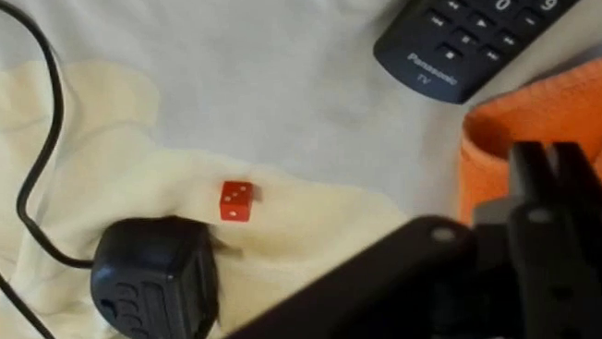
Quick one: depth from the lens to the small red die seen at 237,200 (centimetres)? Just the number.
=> 37.0
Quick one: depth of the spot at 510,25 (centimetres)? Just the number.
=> 26.0
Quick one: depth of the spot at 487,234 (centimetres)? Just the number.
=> 12.8
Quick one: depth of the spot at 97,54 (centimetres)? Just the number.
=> 34.6
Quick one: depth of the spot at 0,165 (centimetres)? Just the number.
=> 42.3
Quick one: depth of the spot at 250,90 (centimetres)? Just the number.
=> 33.2
